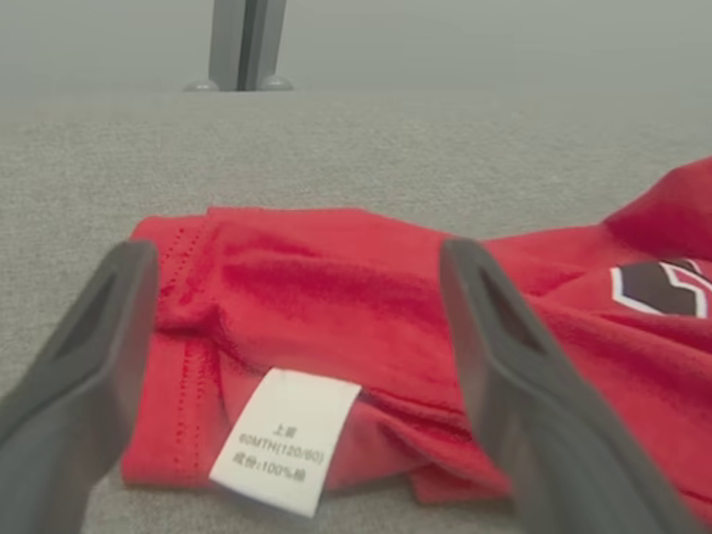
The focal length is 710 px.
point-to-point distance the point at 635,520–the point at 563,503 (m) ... 0.006
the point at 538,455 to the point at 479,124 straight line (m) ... 0.313
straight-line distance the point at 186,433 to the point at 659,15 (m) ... 0.802
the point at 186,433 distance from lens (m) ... 0.164
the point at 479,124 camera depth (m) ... 0.370
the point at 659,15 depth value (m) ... 0.793
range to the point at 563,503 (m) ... 0.069
